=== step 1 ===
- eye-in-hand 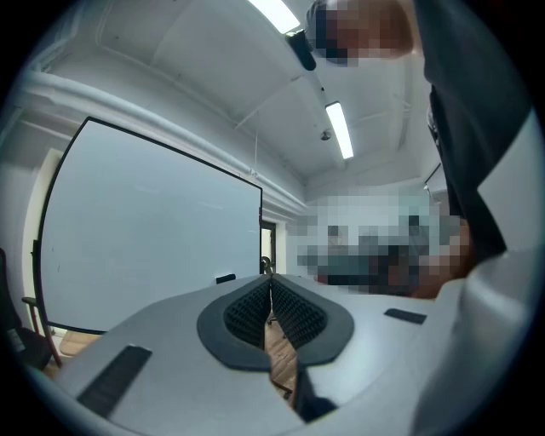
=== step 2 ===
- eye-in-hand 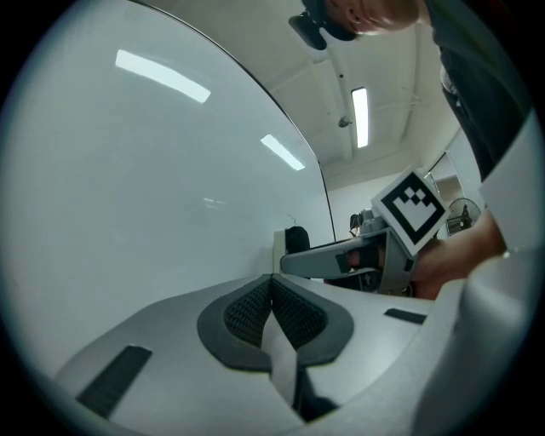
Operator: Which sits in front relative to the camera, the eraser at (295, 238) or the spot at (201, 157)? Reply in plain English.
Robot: Looks like the spot at (201, 157).
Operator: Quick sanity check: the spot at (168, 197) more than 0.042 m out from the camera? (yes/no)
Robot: Yes
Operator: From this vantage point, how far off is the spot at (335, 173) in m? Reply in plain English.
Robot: Maybe 3.31 m.
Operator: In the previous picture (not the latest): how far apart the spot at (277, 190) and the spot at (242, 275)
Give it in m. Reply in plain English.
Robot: I get 1.31 m.
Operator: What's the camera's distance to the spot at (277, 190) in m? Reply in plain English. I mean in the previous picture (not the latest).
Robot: Roughly 1.83 m from the viewpoint.
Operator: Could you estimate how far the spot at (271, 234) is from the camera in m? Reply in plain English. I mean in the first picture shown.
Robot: That's 2.99 m.
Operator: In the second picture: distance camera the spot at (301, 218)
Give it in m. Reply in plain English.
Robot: Depth: 0.33 m.
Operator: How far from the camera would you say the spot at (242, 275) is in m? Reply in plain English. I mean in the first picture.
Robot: Approximately 0.81 m.
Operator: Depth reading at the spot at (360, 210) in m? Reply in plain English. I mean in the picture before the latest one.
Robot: Estimated at 2.78 m.
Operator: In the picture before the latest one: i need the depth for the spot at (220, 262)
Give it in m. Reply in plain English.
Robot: The camera is 0.70 m from the spot at (220, 262).
